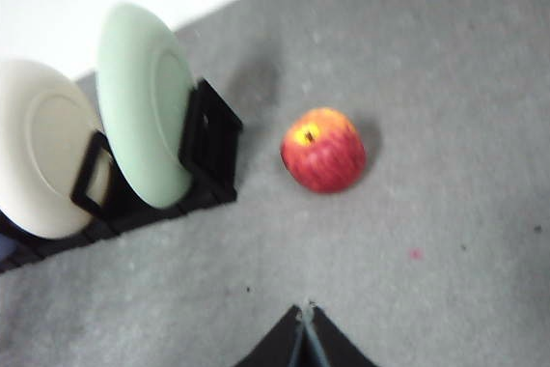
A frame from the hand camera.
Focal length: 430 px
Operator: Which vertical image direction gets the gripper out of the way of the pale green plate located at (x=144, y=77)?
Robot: Down
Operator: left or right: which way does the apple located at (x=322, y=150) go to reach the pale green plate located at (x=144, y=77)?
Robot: Left
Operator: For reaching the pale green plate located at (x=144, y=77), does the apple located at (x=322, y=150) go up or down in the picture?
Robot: Up
